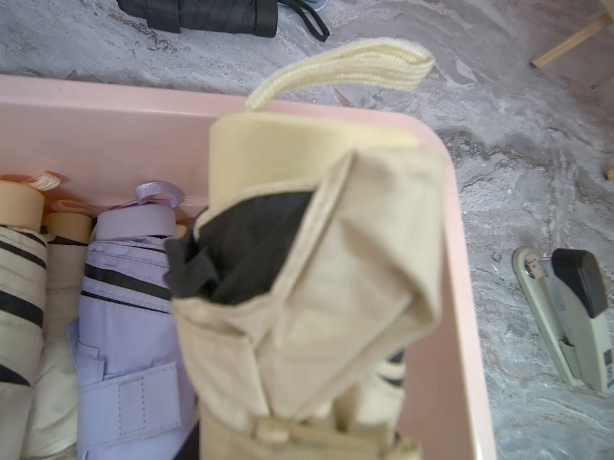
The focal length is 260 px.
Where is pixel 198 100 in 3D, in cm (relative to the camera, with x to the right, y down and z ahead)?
(-4.8, -5.4, 11.3)

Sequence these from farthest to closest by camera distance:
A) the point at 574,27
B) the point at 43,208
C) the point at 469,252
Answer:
the point at 574,27, the point at 469,252, the point at 43,208

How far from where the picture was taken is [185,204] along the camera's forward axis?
191 mm

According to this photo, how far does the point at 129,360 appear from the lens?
141 mm

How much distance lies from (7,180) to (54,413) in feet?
0.41

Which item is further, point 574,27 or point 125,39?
point 574,27

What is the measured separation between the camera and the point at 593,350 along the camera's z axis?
0.28m

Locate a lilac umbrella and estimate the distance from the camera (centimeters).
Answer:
[123, 311], 14.9 centimeters

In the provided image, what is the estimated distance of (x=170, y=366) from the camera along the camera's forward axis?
14.1cm

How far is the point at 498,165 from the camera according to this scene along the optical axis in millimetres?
347

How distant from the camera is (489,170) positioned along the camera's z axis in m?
0.34

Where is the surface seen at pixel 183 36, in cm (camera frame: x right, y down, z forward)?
(-13.0, -18.9, 26.5)

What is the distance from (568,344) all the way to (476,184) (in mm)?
190

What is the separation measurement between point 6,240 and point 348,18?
0.38m

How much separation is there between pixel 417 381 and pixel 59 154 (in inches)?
8.34

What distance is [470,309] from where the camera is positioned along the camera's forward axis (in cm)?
12.1

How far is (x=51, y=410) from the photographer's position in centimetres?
13.3

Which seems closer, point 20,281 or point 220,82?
point 20,281
